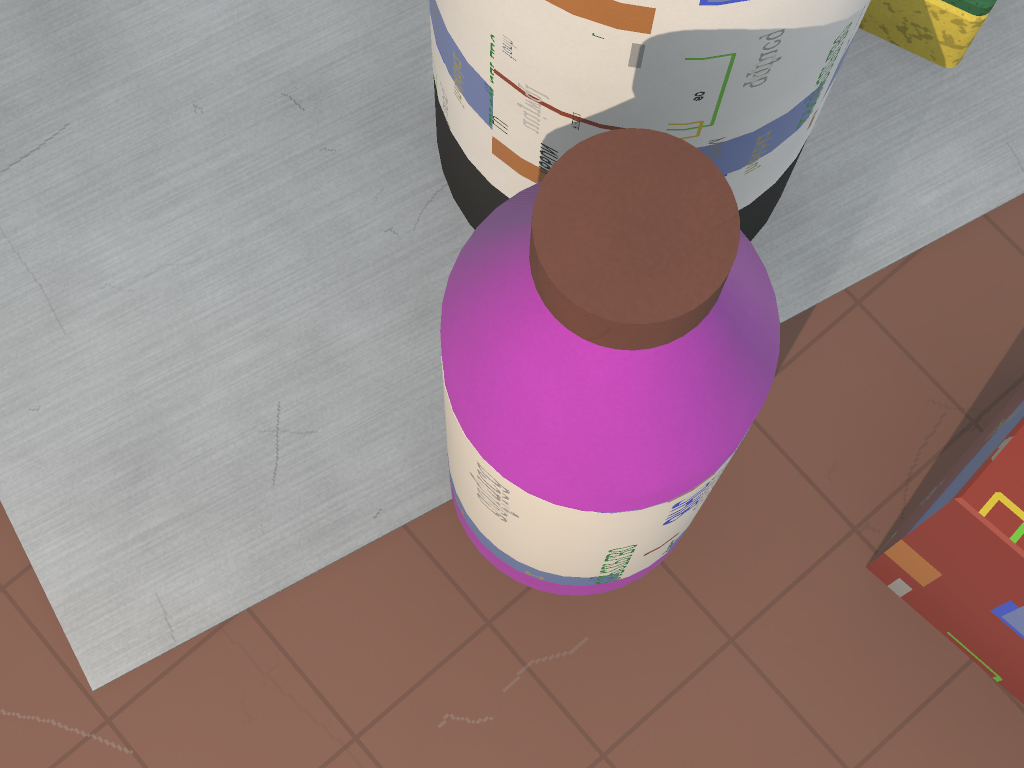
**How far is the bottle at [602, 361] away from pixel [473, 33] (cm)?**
8.6 cm

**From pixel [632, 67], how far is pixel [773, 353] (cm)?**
5.5 cm

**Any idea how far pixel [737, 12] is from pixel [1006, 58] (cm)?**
18.0 cm

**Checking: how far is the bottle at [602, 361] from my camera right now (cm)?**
26.6 cm

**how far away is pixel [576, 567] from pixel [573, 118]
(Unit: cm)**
9.4 cm

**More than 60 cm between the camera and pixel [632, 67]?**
no

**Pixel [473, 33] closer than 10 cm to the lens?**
no

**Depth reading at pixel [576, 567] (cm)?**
36.1 cm

